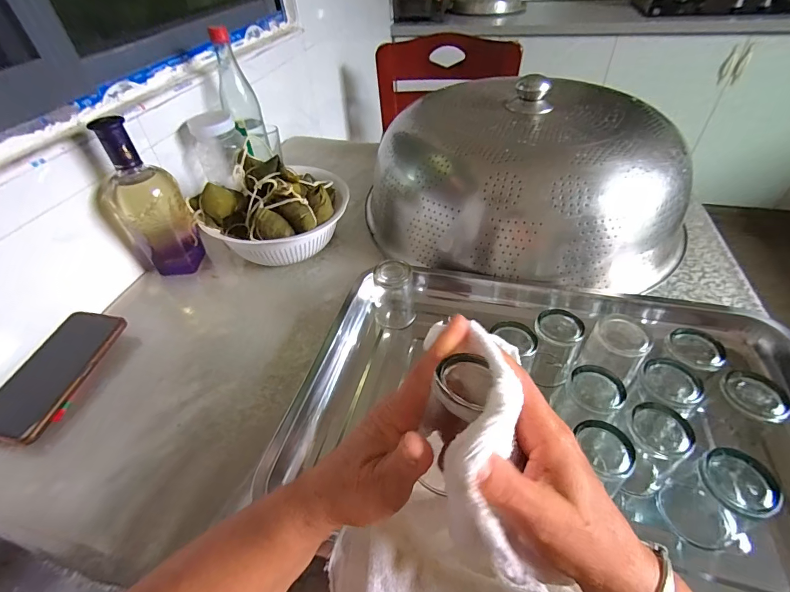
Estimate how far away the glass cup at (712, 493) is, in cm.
30.4
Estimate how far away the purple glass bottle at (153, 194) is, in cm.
52.6
